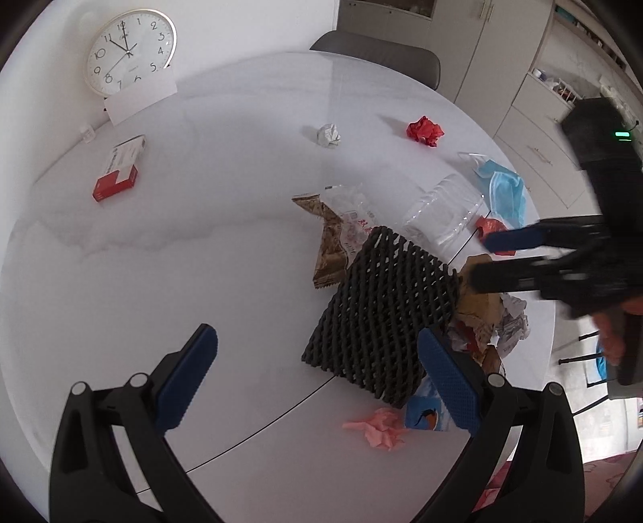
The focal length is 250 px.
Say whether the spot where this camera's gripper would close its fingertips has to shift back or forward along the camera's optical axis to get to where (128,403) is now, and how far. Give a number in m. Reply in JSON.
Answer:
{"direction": "back", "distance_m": 0.081}

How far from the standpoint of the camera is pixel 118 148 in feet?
1.038

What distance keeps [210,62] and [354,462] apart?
0.923 meters

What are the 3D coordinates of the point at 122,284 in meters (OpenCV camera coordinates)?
(-0.231, 0.027, 0.226)

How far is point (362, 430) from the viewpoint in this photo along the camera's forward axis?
0.184 m

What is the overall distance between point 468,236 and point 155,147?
0.528 metres

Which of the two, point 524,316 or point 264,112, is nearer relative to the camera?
point 524,316

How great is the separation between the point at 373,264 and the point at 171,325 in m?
0.204

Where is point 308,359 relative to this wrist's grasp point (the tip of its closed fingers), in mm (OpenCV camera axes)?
(-7, 46, 63)

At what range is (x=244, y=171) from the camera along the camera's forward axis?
31.2cm

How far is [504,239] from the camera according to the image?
0.160 metres

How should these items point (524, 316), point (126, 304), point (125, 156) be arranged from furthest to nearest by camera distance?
point (125, 156), point (126, 304), point (524, 316)

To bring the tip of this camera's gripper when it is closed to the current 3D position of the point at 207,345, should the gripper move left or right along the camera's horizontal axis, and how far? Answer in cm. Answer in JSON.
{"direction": "left", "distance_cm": 4.8}

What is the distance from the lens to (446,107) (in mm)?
489

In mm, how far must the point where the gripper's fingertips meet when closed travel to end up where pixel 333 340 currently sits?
68

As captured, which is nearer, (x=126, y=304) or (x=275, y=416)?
(x=275, y=416)

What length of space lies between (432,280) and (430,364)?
10.7cm

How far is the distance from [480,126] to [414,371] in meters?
2.014

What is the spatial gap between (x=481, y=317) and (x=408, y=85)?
65.7 cm

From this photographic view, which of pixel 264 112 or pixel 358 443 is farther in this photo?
pixel 264 112

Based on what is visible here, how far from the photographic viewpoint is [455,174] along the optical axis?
1.150 ft

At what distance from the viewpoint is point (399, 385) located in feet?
0.536

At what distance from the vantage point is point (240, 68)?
515 millimetres

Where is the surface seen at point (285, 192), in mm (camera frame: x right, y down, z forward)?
(-39, -87, 299)

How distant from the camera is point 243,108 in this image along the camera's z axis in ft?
1.303

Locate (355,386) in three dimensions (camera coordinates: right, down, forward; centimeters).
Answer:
(3.6, 11.4, 20.4)

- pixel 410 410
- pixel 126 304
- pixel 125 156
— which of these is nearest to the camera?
pixel 410 410
